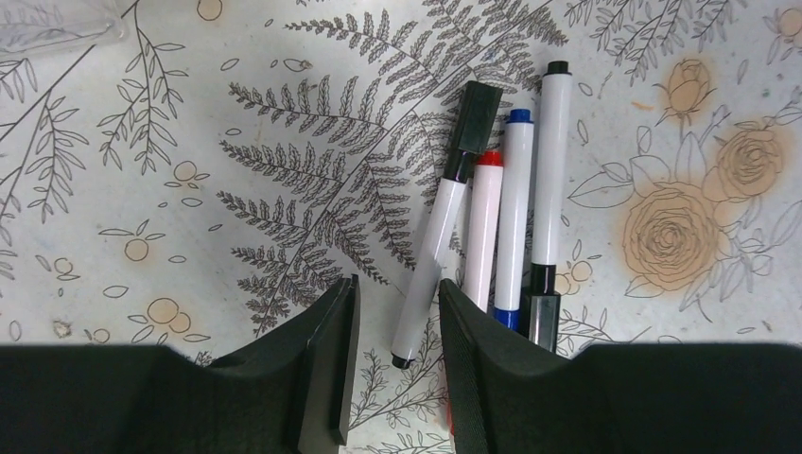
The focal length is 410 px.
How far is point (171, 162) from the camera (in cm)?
14.2
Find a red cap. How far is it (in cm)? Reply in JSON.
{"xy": [491, 158], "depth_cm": 14.1}
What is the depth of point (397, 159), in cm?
14.7
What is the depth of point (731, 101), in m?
0.15
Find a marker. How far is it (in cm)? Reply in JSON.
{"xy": [482, 95], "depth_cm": 13.4}
